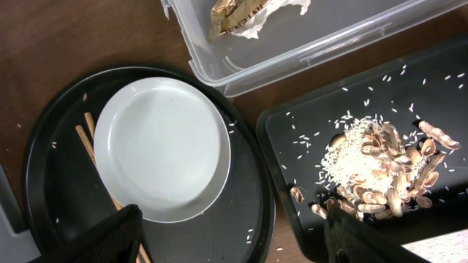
the pale plate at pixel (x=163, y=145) distance to camera = 12.5 inches
the pale plate left-right relation to gripper = left
